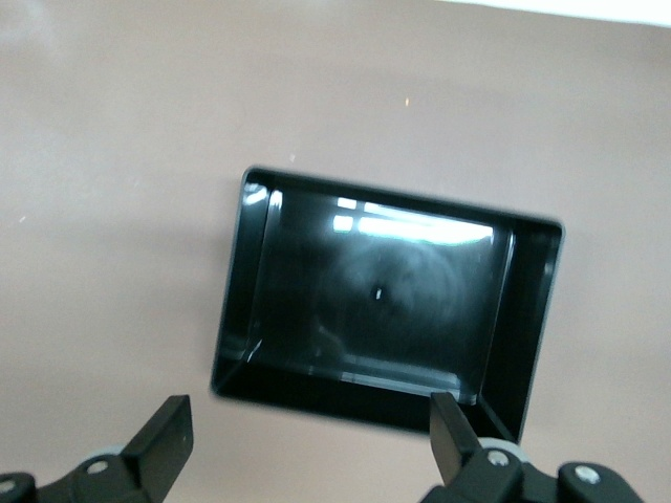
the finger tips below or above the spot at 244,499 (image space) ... above
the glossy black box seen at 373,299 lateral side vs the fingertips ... right
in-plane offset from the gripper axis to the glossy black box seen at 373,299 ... right 0.06 m, down 0.04 m
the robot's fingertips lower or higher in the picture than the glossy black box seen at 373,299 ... lower
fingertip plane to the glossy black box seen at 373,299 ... 0.34 m
